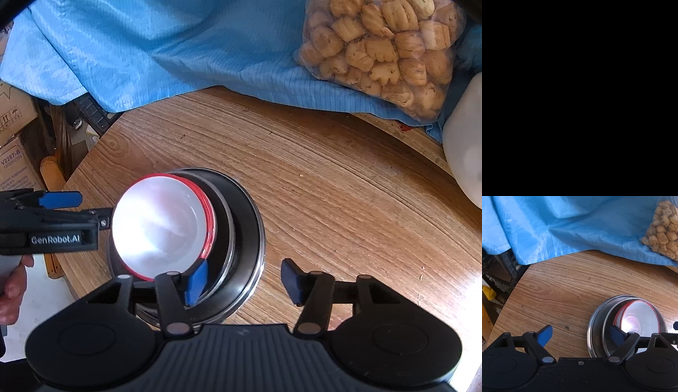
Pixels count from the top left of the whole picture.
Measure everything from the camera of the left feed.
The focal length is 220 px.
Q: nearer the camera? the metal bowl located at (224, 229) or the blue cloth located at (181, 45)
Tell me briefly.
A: The metal bowl.
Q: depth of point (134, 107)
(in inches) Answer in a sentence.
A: Point (134, 107) sits about 13.6 inches away.
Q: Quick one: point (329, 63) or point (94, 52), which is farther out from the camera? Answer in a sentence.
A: Point (94, 52), it's more distant.
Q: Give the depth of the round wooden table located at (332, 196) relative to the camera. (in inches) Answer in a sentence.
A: The depth is 9.0 inches.
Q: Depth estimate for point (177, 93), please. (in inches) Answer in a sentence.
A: The camera is 13.3 inches from point (177, 93).
